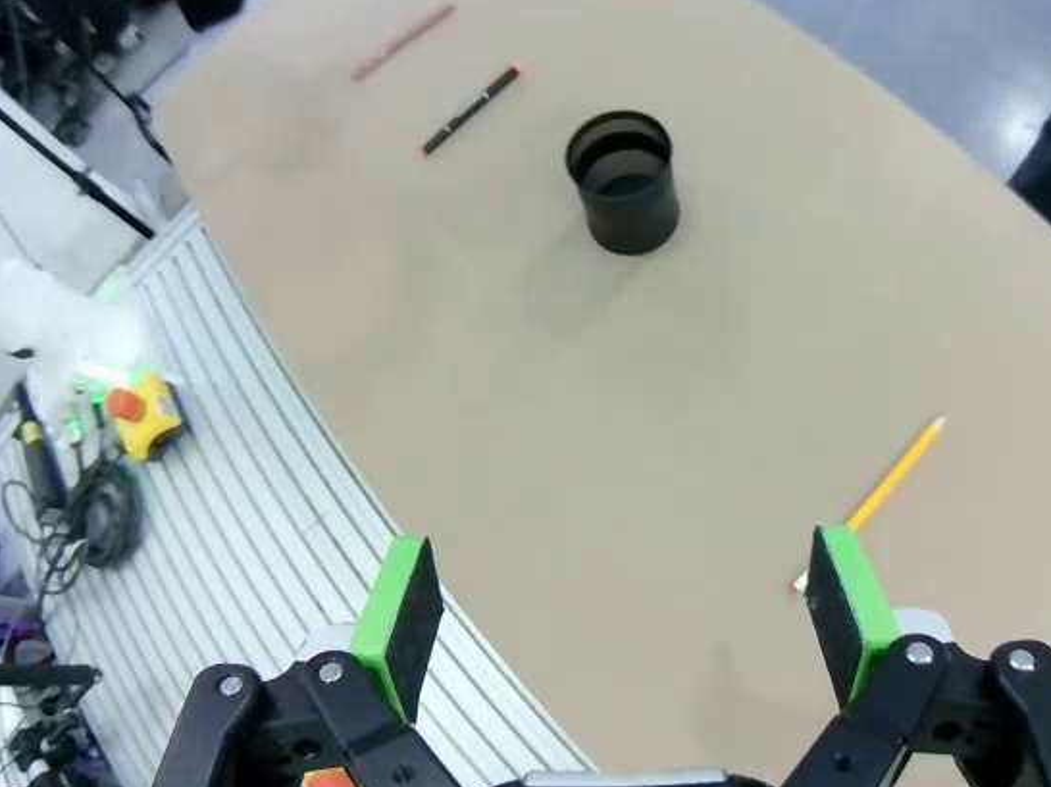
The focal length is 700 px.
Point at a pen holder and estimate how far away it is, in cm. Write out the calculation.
Position in the image: (618, 158)
Endpoints: (613, 112), (631, 255)
Span in pixels = √((631 − 613)² + (255 − 112)²) = 144 px
Physical span ≈ 12.1 cm
Distance = focal length × physical span ÷ span in pixels = 700 × 12.1 ÷ 144 = 58.8 cm
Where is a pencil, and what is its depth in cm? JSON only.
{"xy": [878, 495], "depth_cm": 50.1}
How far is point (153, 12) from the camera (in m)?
2.256
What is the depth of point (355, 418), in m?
0.585
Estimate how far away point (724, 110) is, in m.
0.632
